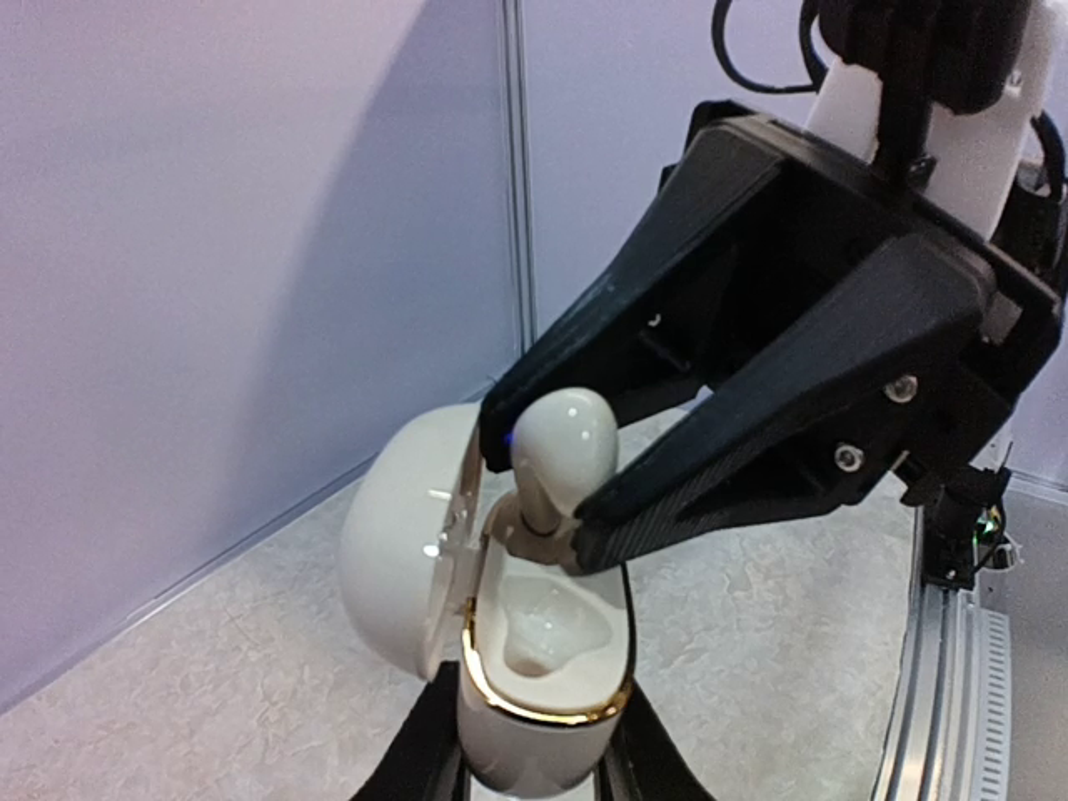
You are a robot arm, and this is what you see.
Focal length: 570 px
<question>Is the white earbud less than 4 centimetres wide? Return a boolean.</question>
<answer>true</answer>
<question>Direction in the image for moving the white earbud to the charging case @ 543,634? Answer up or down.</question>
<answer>down</answer>
